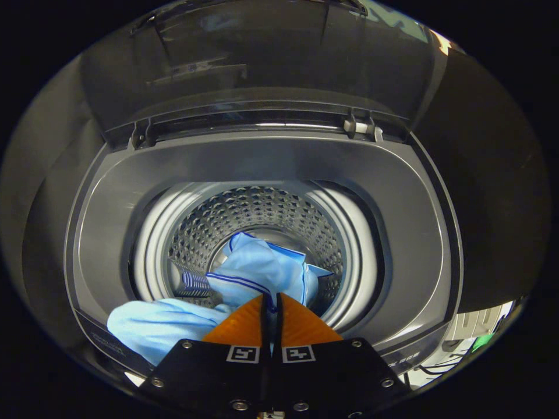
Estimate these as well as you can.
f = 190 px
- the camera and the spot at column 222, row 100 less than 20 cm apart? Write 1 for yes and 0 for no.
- 1
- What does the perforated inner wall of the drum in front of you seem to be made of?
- It seems to be made of shiny metal, probably stainless steel.
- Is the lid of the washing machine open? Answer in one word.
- Yes
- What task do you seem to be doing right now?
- I seem to be moving light blue laundry into or out of a top-loading washing machine.
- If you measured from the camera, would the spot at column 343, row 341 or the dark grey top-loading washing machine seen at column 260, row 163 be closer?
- The spot at column 343, row 341
